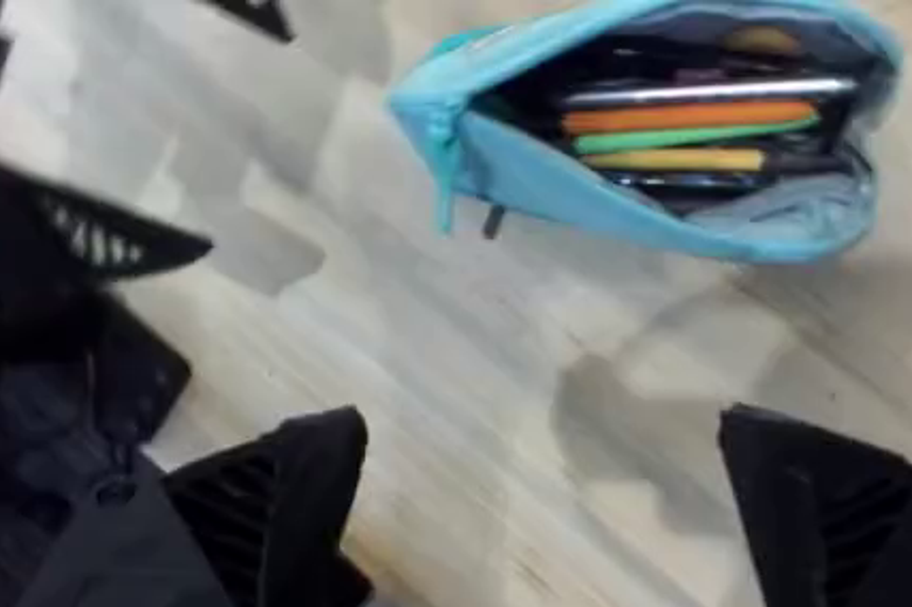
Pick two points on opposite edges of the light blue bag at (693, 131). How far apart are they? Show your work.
Actual size ≈ 21.0 cm
Endpoints: (406, 131), (868, 131)
Apparent size = 868 − 406 = 462 px
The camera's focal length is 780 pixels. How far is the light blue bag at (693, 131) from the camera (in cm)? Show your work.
Distance = focal length × actual size / apparent size = 780 × 21.0 / 462 = 35.5 cm
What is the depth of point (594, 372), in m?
0.430
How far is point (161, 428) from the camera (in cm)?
50.3
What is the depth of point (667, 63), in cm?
36.9
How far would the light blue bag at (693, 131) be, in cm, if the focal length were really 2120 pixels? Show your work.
Distance = focal length × actual size / apparent size = 2120 × 21.0 / 462 = 96.4 cm
